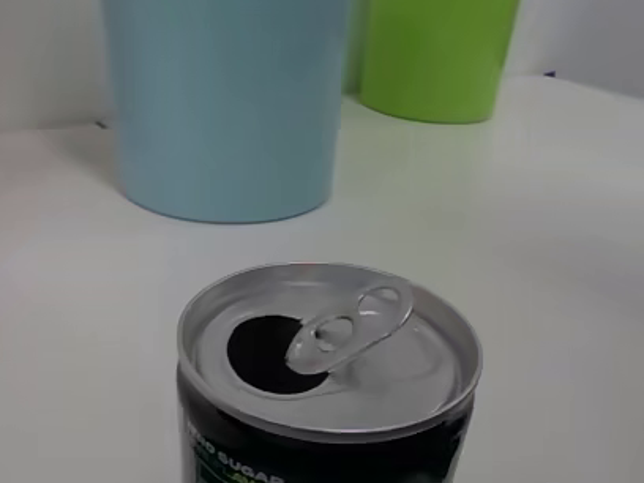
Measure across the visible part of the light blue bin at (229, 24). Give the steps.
Real size ~ 13.9 cm
Edges: (106, 24), (344, 24)
Size in the image = 344 - 106 = 238 px
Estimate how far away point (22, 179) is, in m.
0.44
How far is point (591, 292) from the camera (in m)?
0.35
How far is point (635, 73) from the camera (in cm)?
109.0
